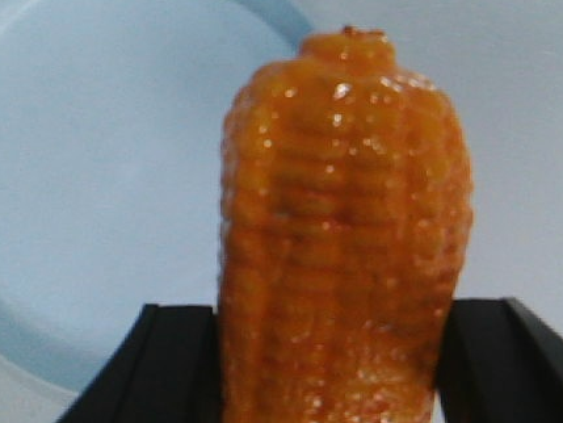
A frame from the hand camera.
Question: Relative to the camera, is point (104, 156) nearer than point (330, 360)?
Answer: no

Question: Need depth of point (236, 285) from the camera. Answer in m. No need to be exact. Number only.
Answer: 0.10

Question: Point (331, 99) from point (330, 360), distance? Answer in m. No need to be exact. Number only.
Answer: 0.04

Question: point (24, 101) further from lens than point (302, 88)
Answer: yes

